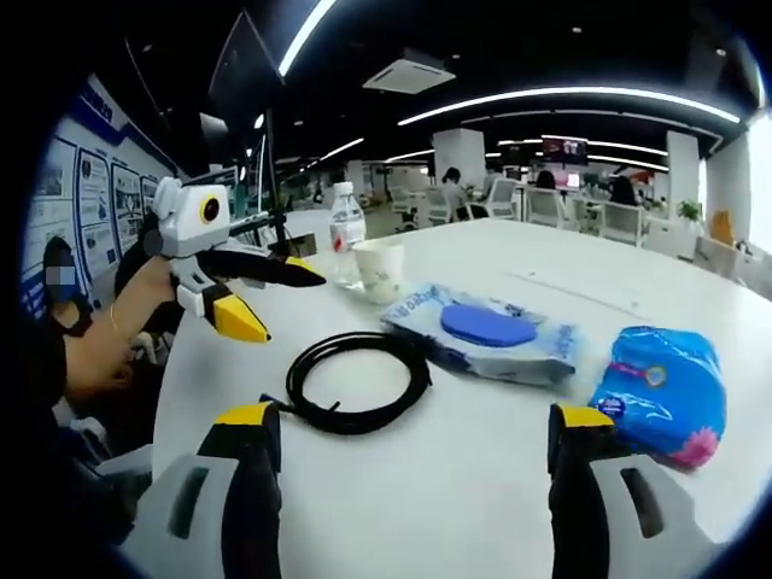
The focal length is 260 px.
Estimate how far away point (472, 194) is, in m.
3.201
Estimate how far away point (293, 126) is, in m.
4.004
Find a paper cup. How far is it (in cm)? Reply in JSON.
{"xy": [379, 256], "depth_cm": 33.9}
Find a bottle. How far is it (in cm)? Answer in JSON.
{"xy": [346, 226], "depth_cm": 38.7}
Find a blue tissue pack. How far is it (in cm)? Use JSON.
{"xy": [484, 337], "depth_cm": 23.2}
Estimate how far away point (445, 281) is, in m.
0.428
